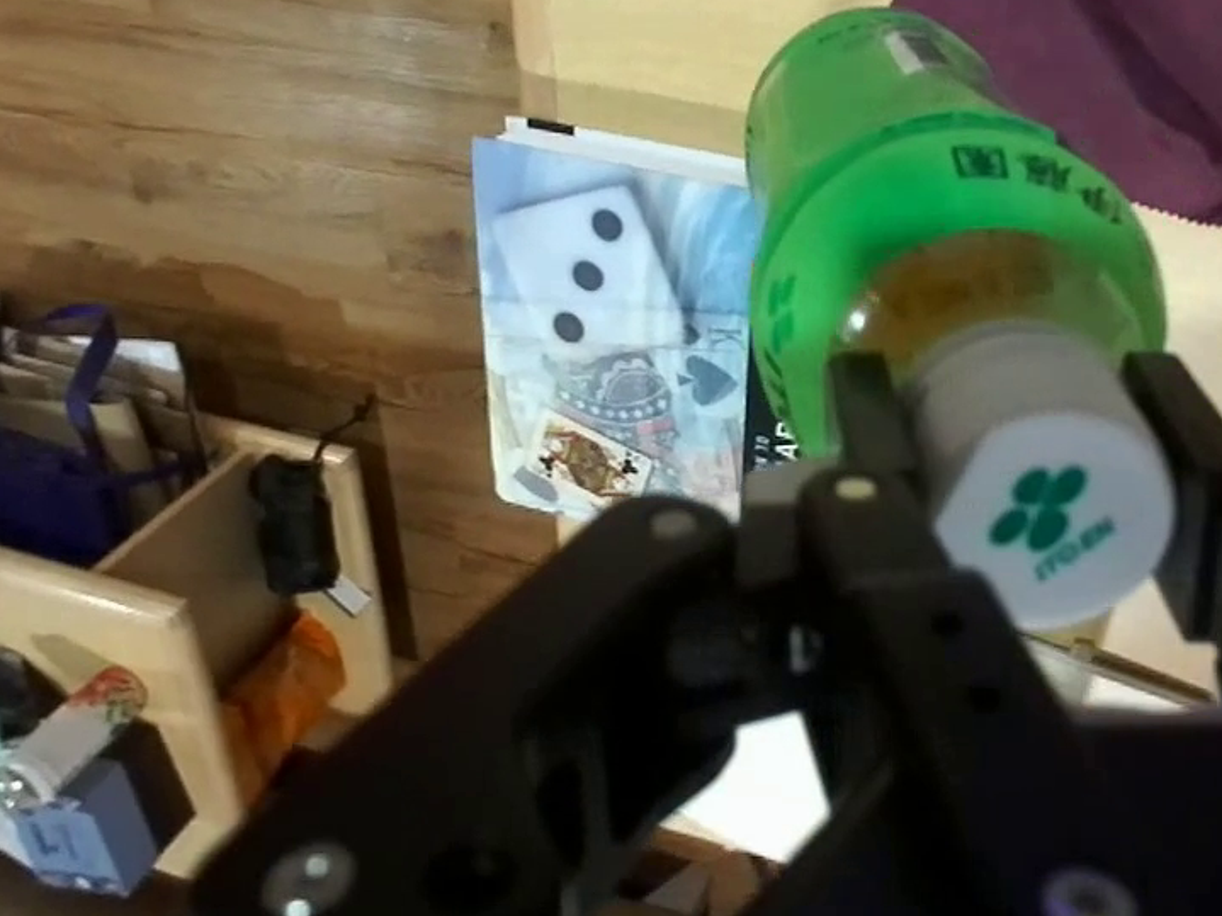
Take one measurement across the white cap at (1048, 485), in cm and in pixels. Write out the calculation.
Real size: about 3.7 cm
Endpoints: (1017, 321), (1075, 620)
Apparent size = sqrt((1075 - 1017)^2 + (620 - 321)^2) = 305 px
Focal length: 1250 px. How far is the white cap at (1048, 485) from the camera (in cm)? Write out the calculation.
Distance = focal length * real size / apparent size = 1250 * 3.7 / 305 = 15.2 cm
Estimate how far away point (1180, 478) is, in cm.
14.3
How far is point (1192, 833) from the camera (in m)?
0.085
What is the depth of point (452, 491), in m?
1.904
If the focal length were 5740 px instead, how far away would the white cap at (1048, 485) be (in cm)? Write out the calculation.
Distance = focal length * real size / apparent size = 5740 * 3.7 / 305 = 69.6 cm
